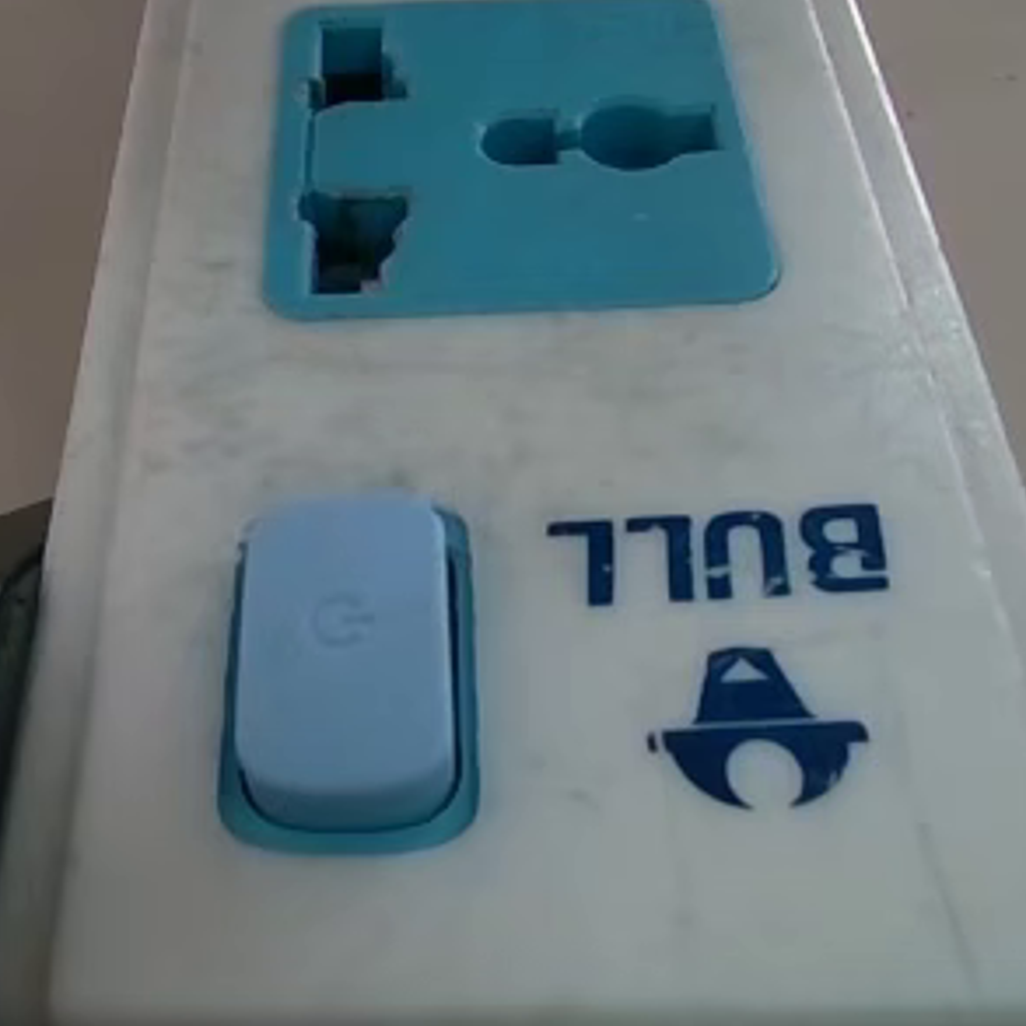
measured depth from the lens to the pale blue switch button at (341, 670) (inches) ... 2.7
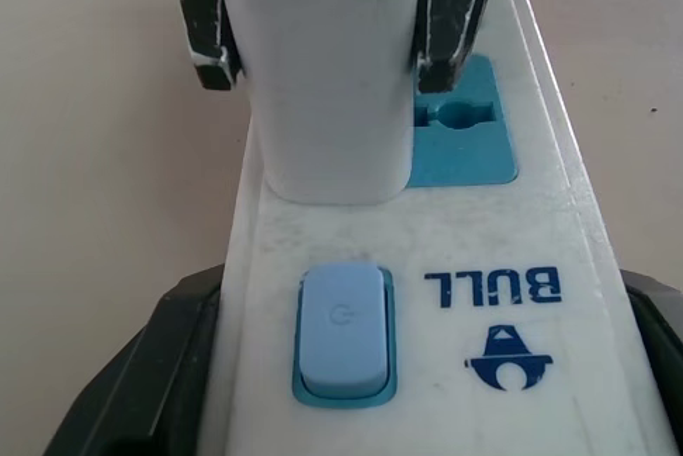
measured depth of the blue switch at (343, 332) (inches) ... 2.9
